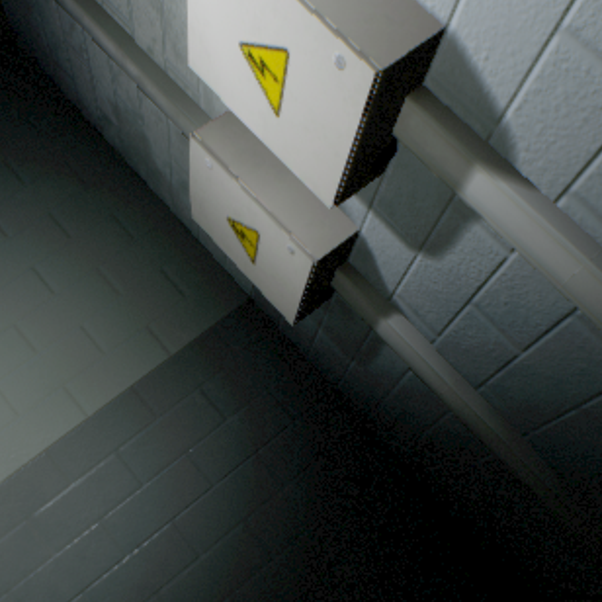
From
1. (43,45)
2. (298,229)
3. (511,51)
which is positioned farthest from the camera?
(43,45)

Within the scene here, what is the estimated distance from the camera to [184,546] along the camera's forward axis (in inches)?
81.3

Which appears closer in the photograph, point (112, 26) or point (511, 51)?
point (511, 51)

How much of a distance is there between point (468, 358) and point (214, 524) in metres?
1.06

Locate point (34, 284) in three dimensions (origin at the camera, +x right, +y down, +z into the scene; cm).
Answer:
(-108, -6, 245)

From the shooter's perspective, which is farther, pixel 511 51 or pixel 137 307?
pixel 137 307

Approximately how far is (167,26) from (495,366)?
1.30m

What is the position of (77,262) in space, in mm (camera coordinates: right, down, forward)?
(-919, -146, 2525)

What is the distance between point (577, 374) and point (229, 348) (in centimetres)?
134

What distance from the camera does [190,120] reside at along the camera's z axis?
2015 mm

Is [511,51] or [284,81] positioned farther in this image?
[284,81]

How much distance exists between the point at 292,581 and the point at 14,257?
5.53 ft

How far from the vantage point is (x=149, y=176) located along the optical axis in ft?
8.79

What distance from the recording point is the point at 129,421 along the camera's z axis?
2.25 meters

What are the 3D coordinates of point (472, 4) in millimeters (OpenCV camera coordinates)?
(258, -453, 1176)

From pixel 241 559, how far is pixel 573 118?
1633 mm

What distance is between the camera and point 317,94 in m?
1.30

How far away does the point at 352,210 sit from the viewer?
1.72 meters

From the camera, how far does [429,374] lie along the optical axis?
1.79m

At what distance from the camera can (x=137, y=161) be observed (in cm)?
268

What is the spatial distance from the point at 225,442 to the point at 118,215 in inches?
42.3

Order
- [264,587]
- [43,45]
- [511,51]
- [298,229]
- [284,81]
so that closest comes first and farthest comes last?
1. [511,51]
2. [284,81]
3. [298,229]
4. [264,587]
5. [43,45]

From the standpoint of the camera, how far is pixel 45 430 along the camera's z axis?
2.18 metres
